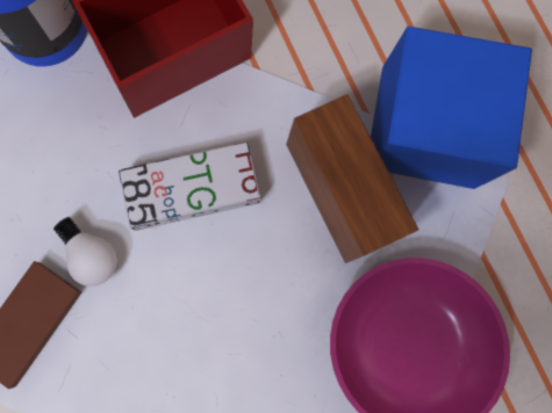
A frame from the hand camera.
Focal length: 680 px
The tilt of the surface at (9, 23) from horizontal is 90 degrees.
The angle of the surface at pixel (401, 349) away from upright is 90 degrees.
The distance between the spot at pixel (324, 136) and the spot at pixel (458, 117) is 65 millimetres.
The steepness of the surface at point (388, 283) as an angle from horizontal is 46 degrees.
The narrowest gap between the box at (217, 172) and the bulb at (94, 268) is 14 millimetres.
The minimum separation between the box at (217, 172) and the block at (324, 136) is 23 millimetres.
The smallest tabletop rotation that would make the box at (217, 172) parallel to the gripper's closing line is 12 degrees.
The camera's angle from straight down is 9 degrees.
